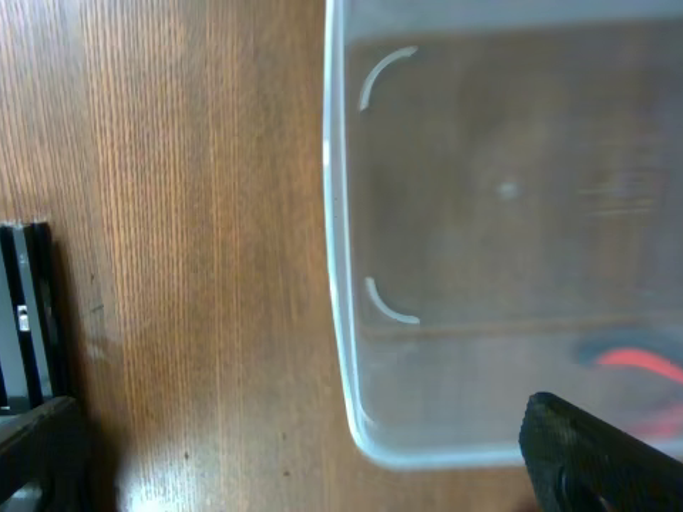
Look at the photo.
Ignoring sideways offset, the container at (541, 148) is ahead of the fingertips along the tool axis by 6.9 in.
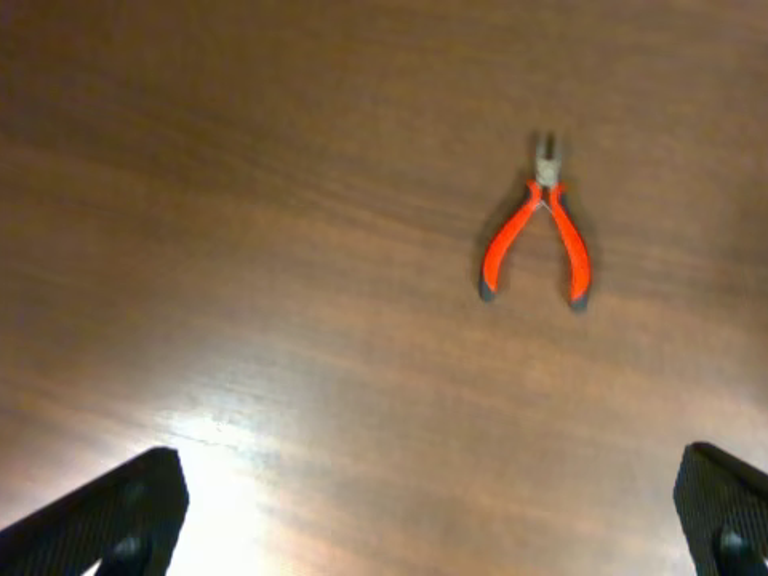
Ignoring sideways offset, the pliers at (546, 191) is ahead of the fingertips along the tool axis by 9.8 in.
